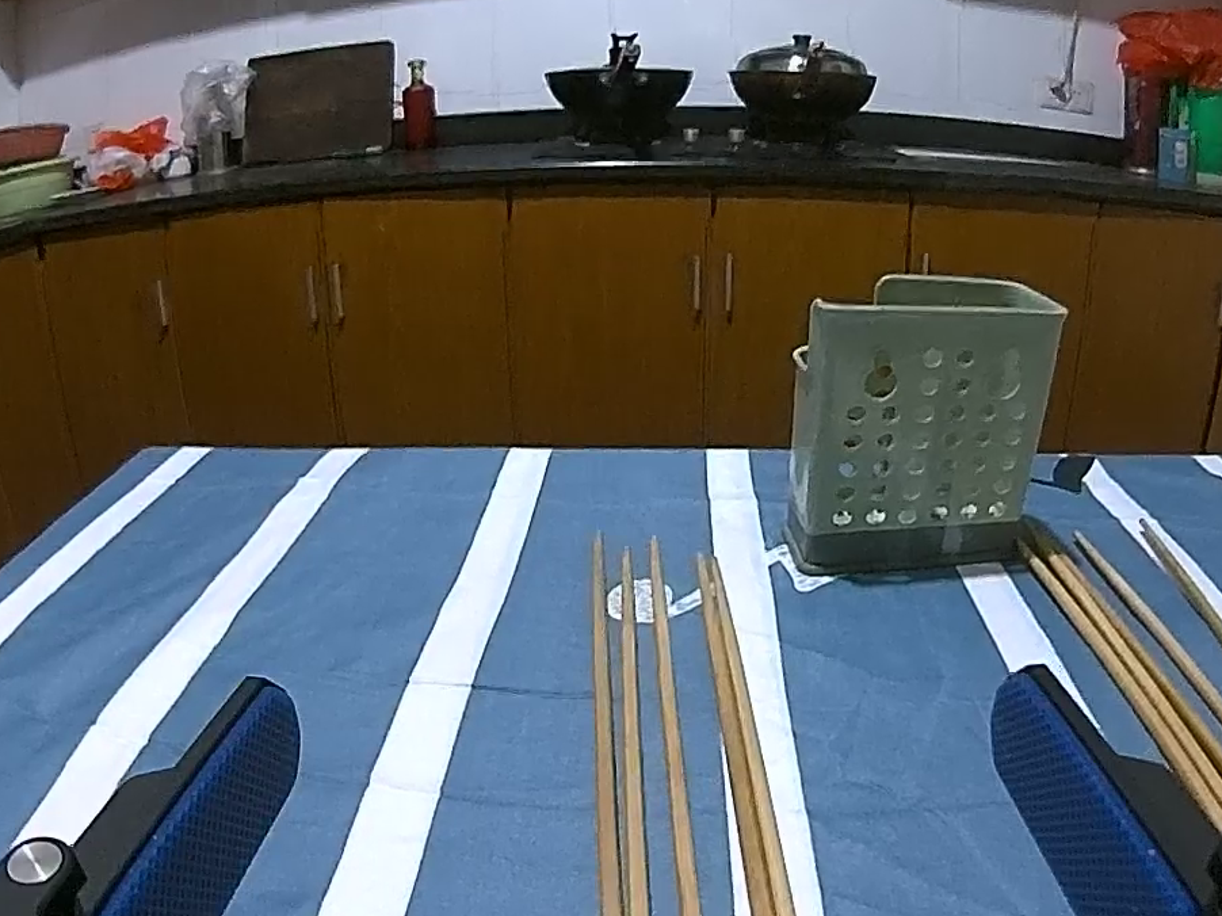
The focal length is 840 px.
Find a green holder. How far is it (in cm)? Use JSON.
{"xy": [927, 427], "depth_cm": 40.3}
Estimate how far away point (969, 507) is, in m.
0.429
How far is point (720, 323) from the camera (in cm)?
160.5
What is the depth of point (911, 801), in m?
0.277
